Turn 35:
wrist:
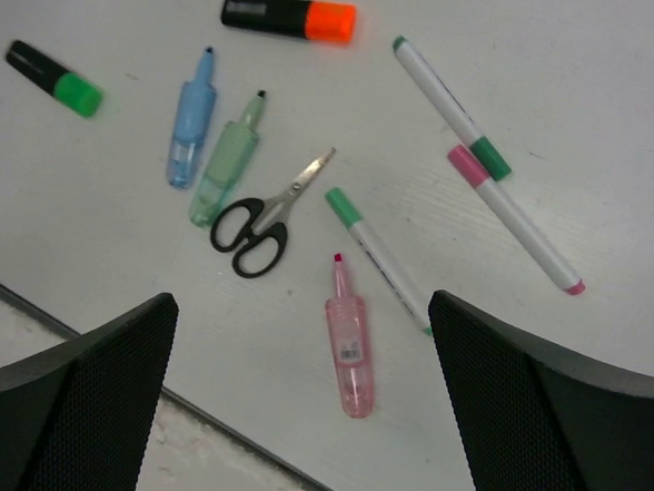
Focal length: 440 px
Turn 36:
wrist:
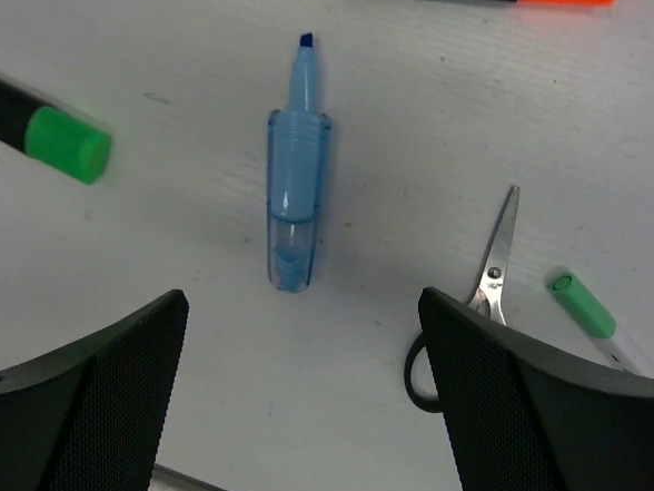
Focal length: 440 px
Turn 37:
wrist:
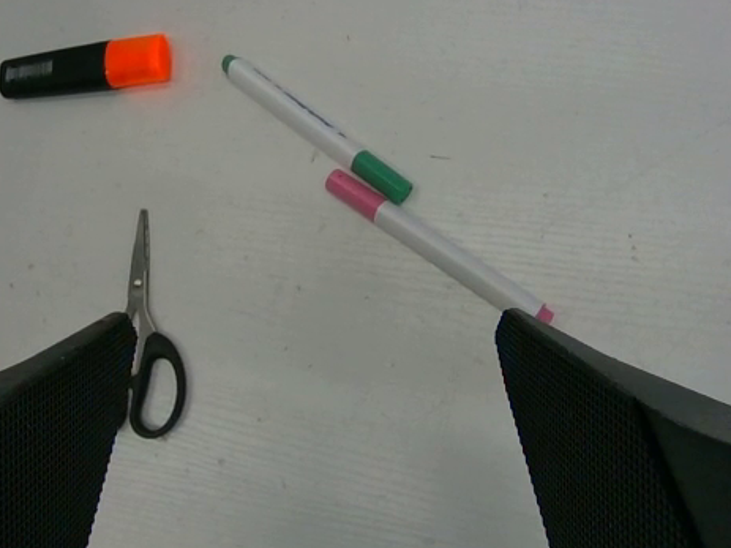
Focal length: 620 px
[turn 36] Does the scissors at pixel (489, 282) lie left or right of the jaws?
right
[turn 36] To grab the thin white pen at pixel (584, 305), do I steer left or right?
right
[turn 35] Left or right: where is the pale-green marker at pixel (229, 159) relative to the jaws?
left
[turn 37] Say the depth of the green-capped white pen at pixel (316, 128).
31.4 cm
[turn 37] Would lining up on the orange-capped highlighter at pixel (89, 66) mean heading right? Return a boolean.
false
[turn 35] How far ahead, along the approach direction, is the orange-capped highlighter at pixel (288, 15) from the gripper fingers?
24.7 cm
